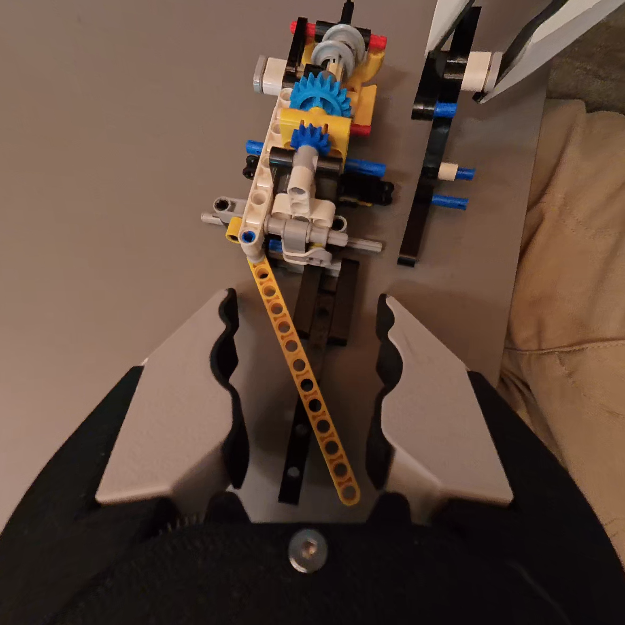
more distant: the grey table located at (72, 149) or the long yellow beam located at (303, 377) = grey table
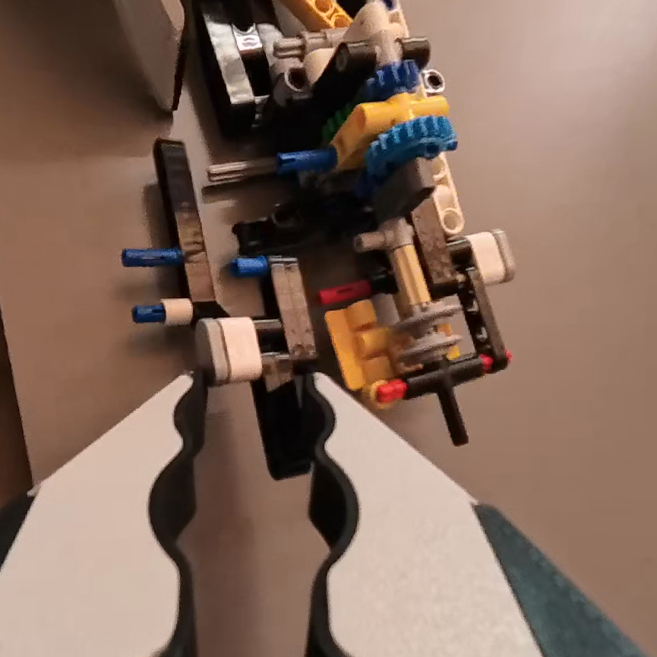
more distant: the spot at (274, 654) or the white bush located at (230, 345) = spot at (274, 654)
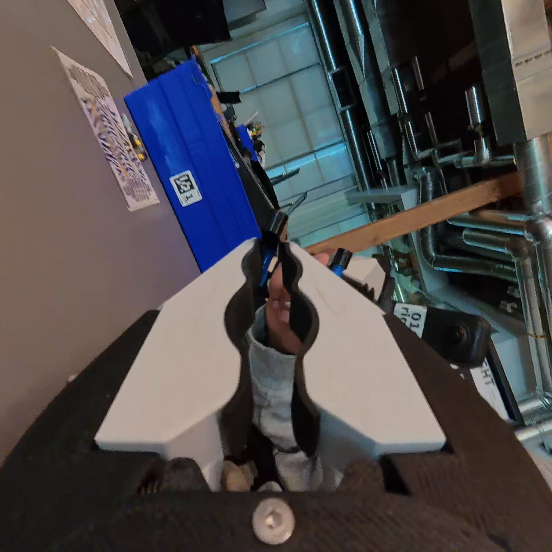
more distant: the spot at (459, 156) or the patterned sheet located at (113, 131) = spot at (459, 156)
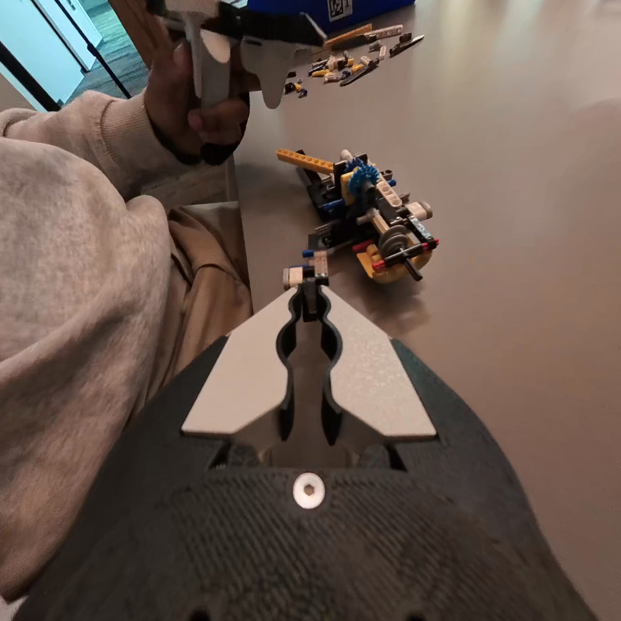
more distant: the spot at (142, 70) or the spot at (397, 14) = spot at (142, 70)
